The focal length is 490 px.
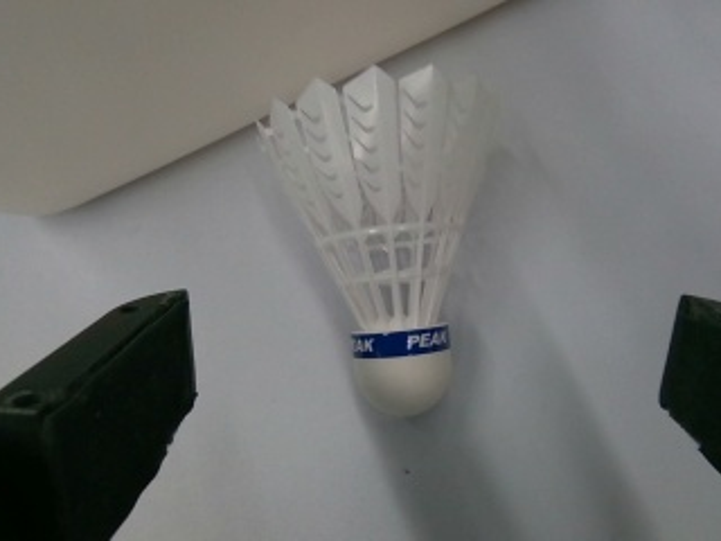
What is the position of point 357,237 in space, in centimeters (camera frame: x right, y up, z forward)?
(-0.1, 0.8, 12.7)

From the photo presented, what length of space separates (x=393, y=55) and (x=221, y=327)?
0.371ft

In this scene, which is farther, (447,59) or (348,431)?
(447,59)

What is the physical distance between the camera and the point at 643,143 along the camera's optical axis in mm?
150

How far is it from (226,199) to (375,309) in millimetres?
75

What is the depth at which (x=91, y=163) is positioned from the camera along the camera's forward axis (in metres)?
0.155

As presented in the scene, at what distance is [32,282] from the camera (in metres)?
0.180

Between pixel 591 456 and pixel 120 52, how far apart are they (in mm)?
158

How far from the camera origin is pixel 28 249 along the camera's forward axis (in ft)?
0.608

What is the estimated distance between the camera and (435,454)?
13.6 centimetres

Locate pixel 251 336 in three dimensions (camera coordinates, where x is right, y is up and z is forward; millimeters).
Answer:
(-35, -21, 157)

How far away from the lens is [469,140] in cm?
12.6

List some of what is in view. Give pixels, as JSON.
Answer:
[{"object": "white shuttlecock", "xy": [390, 258]}]

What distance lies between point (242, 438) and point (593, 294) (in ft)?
0.368

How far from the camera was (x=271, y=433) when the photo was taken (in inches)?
5.78

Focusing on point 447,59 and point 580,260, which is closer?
point 580,260

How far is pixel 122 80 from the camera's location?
5.11 inches

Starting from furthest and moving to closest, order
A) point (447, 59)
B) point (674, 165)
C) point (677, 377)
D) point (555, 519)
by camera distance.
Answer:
1. point (447, 59)
2. point (674, 165)
3. point (555, 519)
4. point (677, 377)
